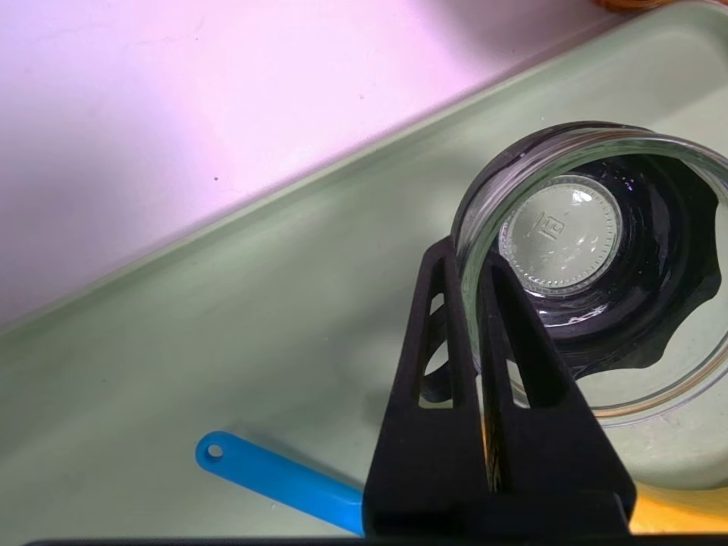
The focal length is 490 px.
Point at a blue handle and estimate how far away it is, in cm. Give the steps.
Pixel: (230, 457)
Edge pixels: (276, 499), (292, 461)
Size in pixels = sqrt((292 - 276)**2 + (499 - 461)**2) = 41 px
Actual size ~ 1.4 cm
Depth = focal length * actual size / size in pixels = 490 * 1.4 / 41 = 16.7 cm
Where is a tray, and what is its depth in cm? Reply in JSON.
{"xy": [233, 338], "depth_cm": 18.8}
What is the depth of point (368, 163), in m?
0.195
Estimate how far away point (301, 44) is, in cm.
19.7
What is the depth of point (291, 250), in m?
0.192
